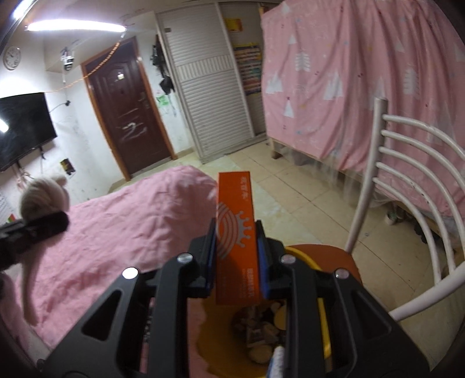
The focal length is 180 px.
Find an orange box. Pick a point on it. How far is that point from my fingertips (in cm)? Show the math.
Where the fingertips would meet: at (237, 232), depth ≈ 12.9 cm
Orange box: at (238, 285), depth ≈ 8.4 cm
Forward = object depth − fingertip depth = 8.4 − 12.9 = -4.5 cm
Right of the fingertips ≈ 0.0 cm
Down from the fingertips ≈ 1.7 cm
Distance = √(forward² + right² + down²) = √((-4.5)² + 0.0² + 1.7²) = 4.8 cm
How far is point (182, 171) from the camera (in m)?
0.369
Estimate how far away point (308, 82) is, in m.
1.073
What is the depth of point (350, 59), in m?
0.686
